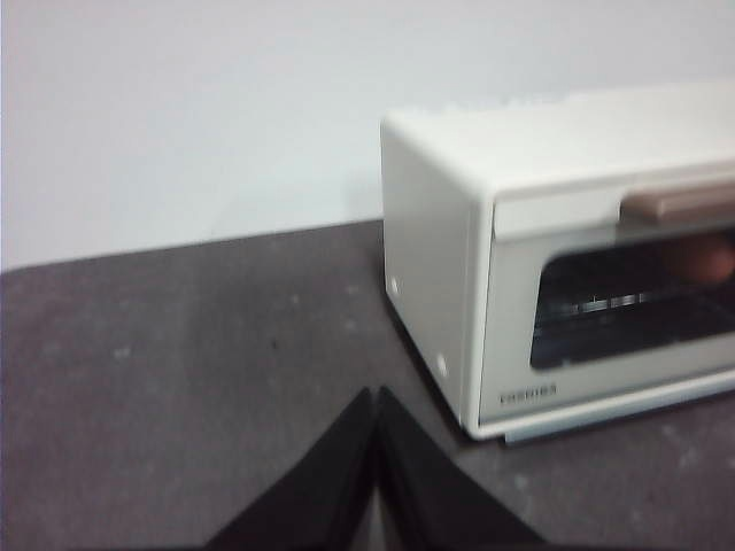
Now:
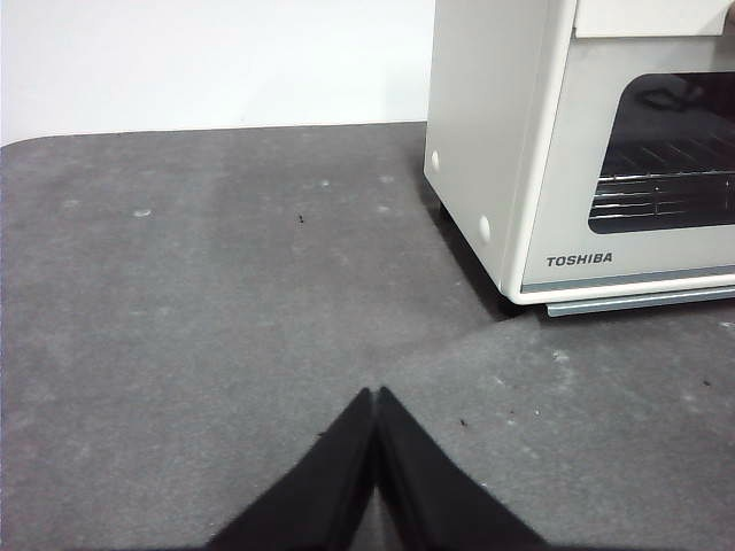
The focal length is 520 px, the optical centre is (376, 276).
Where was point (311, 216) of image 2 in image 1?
[284, 340]
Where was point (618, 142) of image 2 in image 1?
[545, 302]
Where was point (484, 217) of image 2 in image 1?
[440, 355]
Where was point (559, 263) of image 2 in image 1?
[510, 399]
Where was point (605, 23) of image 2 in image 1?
[519, 221]
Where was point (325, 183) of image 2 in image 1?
[295, 299]
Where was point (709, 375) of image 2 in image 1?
[653, 490]
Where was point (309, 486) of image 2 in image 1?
on the gripper
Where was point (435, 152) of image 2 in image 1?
[394, 279]
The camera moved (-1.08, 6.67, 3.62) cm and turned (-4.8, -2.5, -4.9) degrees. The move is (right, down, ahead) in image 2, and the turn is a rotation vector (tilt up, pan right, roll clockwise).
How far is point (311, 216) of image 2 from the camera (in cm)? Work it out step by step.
Same point in image 1: (284, 340)
Lens distortion: small
With the camera's turn undone = (284, 340) rotated by (4.8, 2.5, 4.9) degrees = (305, 289)
Parallax in y = 289 - 216 = 73 px
Pixels from centre = 289 - 276 = 13 px
Depth = (focal length * move down - pixels from centre * move ahead) / parallax = (520 * 6.67 - 13 * 3.62) / 73 = (3468.4 - 47.06) / 73 = 3421.34 / 73 = 46.9 cm
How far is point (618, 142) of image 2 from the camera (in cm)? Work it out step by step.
Same point in image 1: (545, 302)
Lens distortion: small
With the camera's turn undone = (545, 302) rotated by (4.8, 2.5, 4.9) degrees = (569, 274)
Parallax in y = 274 - 142 = 132 px
Pixels from centre = 274 - 276 = -2 px
Depth = (focal length * move down - pixels from centre * move ahead) / parallax = (520 * 6.67 - (-2) * 3.62) / 132 = (3468.4 - (-7.24)) / 132 = 3475.64 / 132 = 26.3 cm
